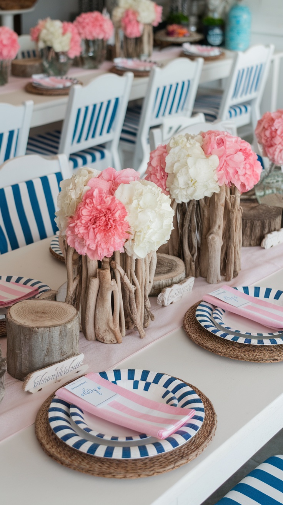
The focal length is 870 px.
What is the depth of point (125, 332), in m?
1.896
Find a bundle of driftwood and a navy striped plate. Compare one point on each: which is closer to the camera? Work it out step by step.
Bundle of driftwood: pixel (109, 293), depth ~ 179.6 cm
Navy striped plate: pixel (137, 441), depth ~ 152.5 cm
Compare the depths: 152.5 < 179.6
Closer to the camera: navy striped plate
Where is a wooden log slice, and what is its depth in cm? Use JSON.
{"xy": [40, 335], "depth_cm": 165.3}
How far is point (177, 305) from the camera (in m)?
2.024
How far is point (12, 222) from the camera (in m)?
2.596
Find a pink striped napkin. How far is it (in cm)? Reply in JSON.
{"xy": [124, 406], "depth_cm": 160.0}
